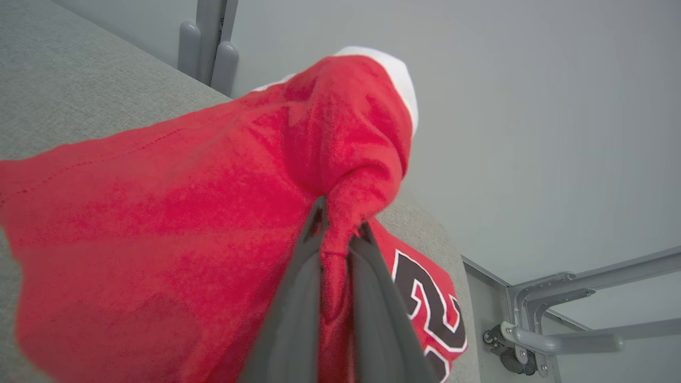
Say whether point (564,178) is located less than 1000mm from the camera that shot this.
Yes.
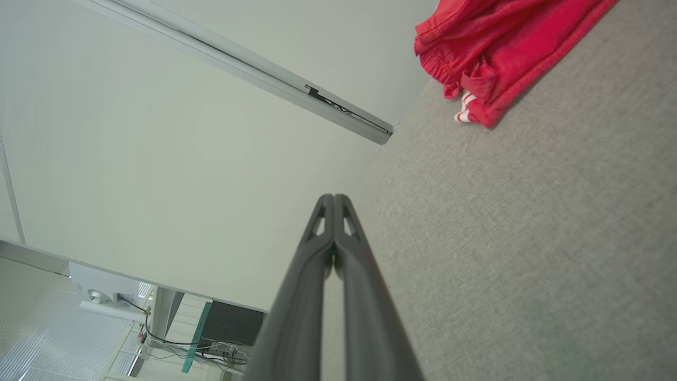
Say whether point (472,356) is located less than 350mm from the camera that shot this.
Yes.
